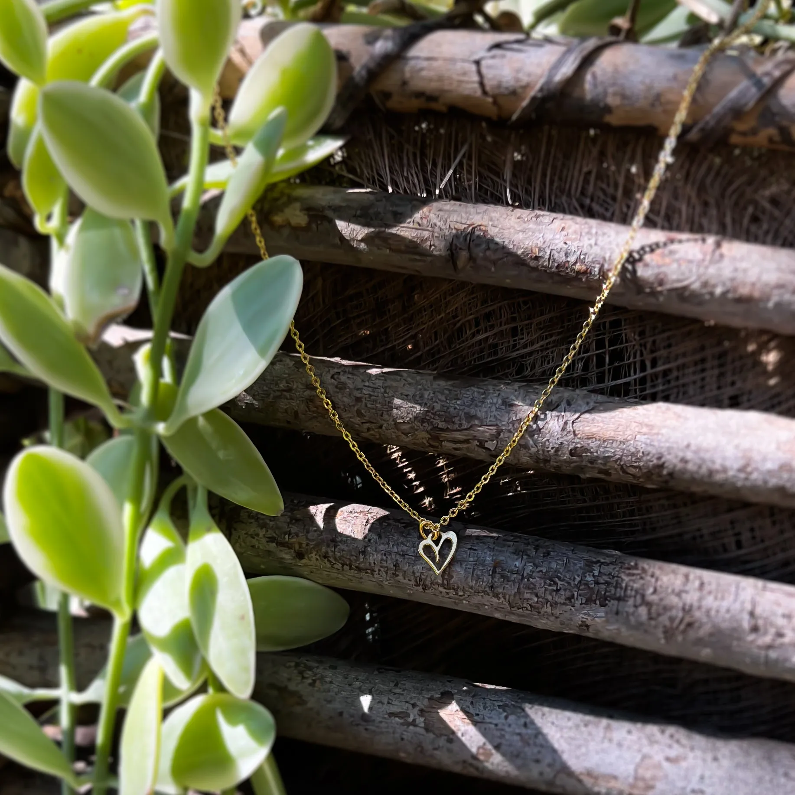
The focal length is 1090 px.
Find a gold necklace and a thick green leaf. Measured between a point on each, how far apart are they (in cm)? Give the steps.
Gold necklace: at (662, 163), depth: about 26.9 cm
Thick green leaf: at (220, 605), depth: about 26.9 cm
Offset in the image plane: about 15.4 cm
Depth offset = 26.9 - 26.9 = 0.0 cm
Total distance = sqrt(offset in the image plane^2 + depth offset^2) = sqrt(15.4^2 + 0.0^2) = 15.4 cm
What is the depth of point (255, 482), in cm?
28.0
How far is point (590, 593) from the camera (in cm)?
26.8
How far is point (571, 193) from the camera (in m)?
0.284
